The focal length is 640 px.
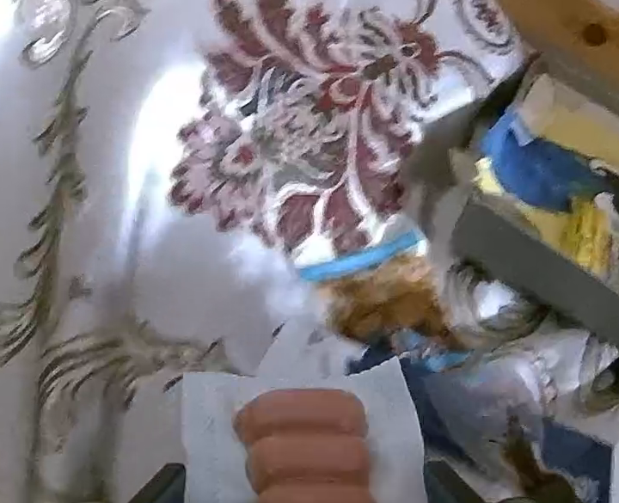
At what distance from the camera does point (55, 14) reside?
291mm

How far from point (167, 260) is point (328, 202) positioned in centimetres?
9.6

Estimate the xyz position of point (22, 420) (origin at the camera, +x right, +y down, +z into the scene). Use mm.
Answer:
(-103, 58, 205)

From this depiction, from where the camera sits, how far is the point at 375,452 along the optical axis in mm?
144

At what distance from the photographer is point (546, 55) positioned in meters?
0.482

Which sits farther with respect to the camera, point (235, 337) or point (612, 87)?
point (612, 87)

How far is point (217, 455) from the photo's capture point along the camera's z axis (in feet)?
0.474

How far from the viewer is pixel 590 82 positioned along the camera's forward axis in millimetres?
483

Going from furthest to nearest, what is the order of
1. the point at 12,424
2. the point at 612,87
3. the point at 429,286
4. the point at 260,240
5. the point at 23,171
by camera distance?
1. the point at 612,87
2. the point at 429,286
3. the point at 260,240
4. the point at 23,171
5. the point at 12,424

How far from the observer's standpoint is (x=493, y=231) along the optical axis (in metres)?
0.320

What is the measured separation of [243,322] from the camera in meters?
0.275

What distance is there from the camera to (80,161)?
0.244 metres

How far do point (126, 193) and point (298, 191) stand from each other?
0.098m

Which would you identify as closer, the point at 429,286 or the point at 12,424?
the point at 12,424

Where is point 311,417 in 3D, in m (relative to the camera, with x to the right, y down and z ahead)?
(0.001, 0.040, 0.149)

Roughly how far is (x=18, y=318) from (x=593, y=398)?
11.11 inches

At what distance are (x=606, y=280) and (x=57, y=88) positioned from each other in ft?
0.928

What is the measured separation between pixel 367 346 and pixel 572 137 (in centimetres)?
28.5

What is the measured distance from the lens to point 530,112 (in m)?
0.449

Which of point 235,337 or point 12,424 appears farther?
point 235,337

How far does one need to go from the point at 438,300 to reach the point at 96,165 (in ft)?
0.602

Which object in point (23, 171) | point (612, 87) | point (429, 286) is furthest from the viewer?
point (612, 87)

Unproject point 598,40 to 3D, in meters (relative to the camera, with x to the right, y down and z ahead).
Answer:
(0.238, -0.180, 0.472)
